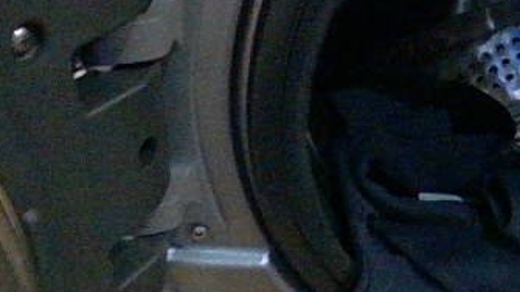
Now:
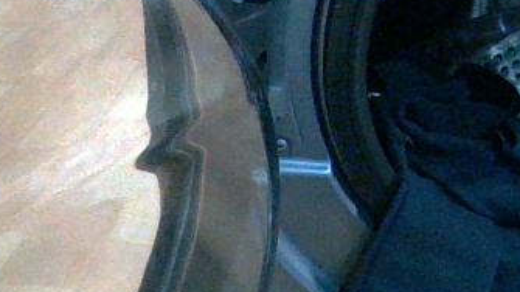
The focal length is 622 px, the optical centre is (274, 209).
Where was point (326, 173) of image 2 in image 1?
[262, 264]
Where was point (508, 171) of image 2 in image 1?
[500, 246]
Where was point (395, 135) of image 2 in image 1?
[353, 206]
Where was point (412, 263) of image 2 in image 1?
out of view
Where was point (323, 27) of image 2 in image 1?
[243, 86]
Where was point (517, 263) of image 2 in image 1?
out of view
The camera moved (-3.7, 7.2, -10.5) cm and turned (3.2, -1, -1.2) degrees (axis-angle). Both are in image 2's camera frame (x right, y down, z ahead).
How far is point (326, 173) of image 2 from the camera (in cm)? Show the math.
Same point in image 1: (262, 264)
Lens distortion: small
Without the rotation = (262, 264) rotated by (-3.2, 1, 1.2) degrees = (271, 299)
Disparity in y = 299 − 173 = 126 px
Pixels from centre = 299 − 209 = 90 px
Depth = (focal length × move down − pixels from centre × move ahead) ÷ disparity = (622 × 7.2 − 90 × (-10.5)) ÷ 126 = (4478.4 − (-945)) ÷ 126 = 5423.4 ÷ 126 = 43.0 cm
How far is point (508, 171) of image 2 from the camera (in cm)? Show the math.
Same point in image 1: (500, 246)
Lens distortion: small
Without the rotation = (500, 246) rotated by (-3.2, 1, 1.2) degrees = (512, 286)
Disparity in y = 286 − 171 = 115 px
Pixels from centre = 286 − 209 = 77 px
Depth = (focal length × move down − pixels from centre × move ahead) ÷ disparity = (622 × 7.2 − 77 × (-10.5)) ÷ 115 = (4478.4 − (-808.5)) ÷ 115 = 5286.9 ÷ 115 = 46.0 cm
